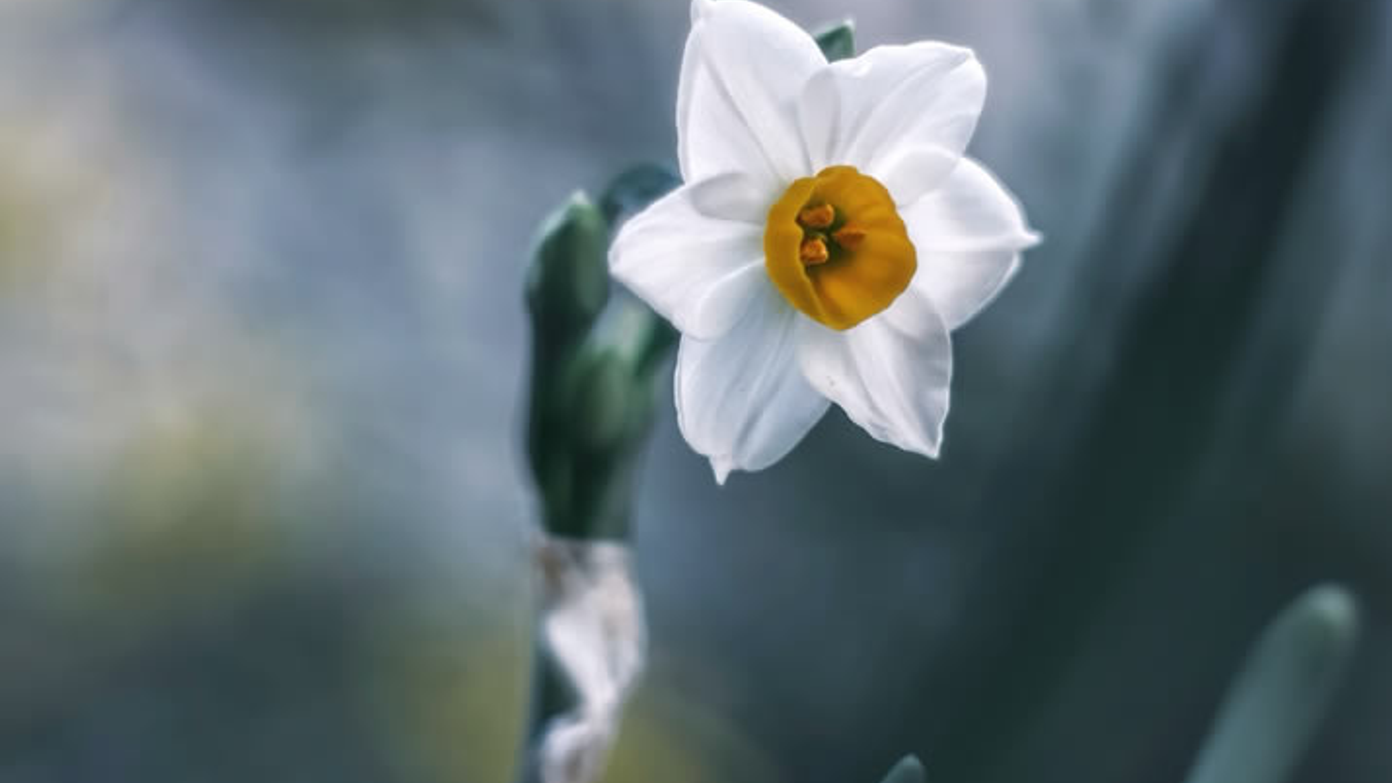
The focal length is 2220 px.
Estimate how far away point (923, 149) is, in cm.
19.7
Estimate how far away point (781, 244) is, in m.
0.200
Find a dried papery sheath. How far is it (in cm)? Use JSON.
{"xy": [585, 671], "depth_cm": 19.4}
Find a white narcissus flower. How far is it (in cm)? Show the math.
Position in the image: (818, 234)
Opposite edges: (791, 448), (834, 63)
Size in the image = √((834 - 791)² + (448 - 63)²) = 387 px
Real size ≈ 3.4 cm
Depth = focal length × real size / size in the image = 2220 × 3.4 / 387 = 19.5 cm
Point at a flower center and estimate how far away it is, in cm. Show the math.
Position in the image: (838, 248)
Opposite edges: (810, 178), (867, 318)
Size in the image = √((867 - 810)² + (318 - 178)²) = 151 px
Real size ≈ 1.4 cm
Depth = focal length × real size / size in the image = 2220 × 1.4 / 151 = 20.6 cm
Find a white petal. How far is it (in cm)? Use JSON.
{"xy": [742, 92], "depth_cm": 19.6}
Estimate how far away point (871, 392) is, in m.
0.195
